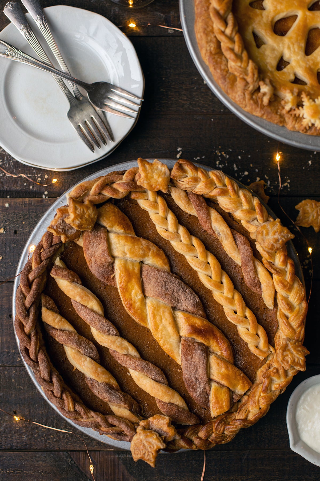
**Let me know the depth of the decorated pumpkin pie at x=161, y=307. Use centimetres.**
42.2 centimetres or so.

**Longest side of the twisted dough strip at x=160, y=312 — how long in centimetres?**
Probably 21.0 centimetres.

**Can I get the width of the decorated pumpkin pie at x=161, y=307 in centimetres?**
Around 26.5 centimetres, I'd say.

**How about the twisted dough strip at x=160, y=312, does it exceed 2.6 centimetres across?**
yep

